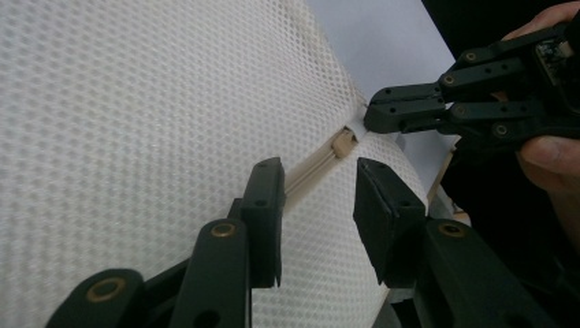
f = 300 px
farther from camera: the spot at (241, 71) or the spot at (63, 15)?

the spot at (241, 71)

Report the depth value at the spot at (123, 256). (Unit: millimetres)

103 mm

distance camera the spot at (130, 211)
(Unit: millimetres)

110 mm

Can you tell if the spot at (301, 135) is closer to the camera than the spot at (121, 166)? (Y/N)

N

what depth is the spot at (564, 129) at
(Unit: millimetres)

158 mm

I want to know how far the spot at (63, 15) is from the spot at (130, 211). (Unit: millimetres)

79 mm

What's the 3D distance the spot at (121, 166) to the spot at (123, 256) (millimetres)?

33 mm

